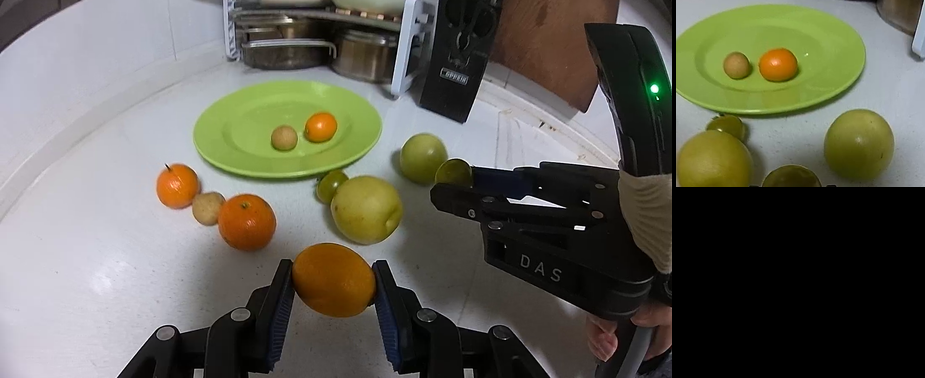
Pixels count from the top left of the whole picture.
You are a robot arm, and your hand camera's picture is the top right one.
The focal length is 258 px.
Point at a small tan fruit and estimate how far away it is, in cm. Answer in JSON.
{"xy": [736, 65], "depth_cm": 23.6}
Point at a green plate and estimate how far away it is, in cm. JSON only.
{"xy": [830, 86], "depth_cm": 22.1}
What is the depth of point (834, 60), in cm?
26.1
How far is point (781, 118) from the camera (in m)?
0.220
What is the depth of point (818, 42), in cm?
29.7
